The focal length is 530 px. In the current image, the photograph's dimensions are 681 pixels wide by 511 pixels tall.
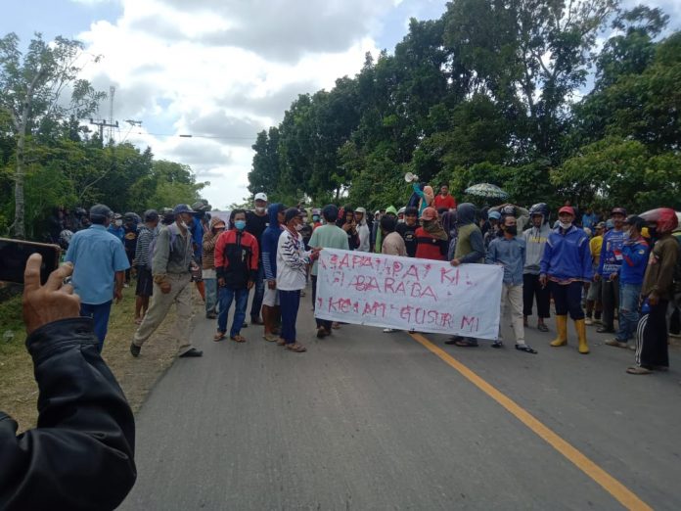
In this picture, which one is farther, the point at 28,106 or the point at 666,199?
the point at 28,106

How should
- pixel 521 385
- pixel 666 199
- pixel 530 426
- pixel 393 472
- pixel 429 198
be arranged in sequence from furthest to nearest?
pixel 429 198 → pixel 666 199 → pixel 521 385 → pixel 530 426 → pixel 393 472

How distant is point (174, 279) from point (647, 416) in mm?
5473

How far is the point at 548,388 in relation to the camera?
18.6 ft

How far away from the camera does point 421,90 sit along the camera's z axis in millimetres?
26609

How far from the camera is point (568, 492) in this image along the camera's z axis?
11.3ft

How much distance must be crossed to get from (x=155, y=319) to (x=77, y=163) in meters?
15.0

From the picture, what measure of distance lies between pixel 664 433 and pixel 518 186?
12.7m

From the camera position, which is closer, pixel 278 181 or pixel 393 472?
pixel 393 472

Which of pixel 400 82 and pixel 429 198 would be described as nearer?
pixel 429 198

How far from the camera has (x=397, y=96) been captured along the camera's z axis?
28.2 m

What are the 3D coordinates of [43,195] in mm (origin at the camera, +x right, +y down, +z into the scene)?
(-7972, -1615, 14148)

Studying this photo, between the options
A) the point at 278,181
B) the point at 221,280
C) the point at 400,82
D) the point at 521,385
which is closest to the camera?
the point at 521,385

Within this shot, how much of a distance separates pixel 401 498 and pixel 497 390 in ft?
8.32

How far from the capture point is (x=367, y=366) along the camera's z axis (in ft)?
21.0

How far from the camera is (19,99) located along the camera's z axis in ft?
44.5

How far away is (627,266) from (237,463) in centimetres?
618

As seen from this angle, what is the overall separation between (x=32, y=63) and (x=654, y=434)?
50.7ft

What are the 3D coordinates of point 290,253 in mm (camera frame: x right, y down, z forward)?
(-684, -33, 7152)

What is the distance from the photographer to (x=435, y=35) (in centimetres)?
2625

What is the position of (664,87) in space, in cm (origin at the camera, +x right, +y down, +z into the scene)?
(713, -369, 1159)

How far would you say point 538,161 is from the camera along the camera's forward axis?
57.4 ft

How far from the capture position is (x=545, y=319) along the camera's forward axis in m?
10.1
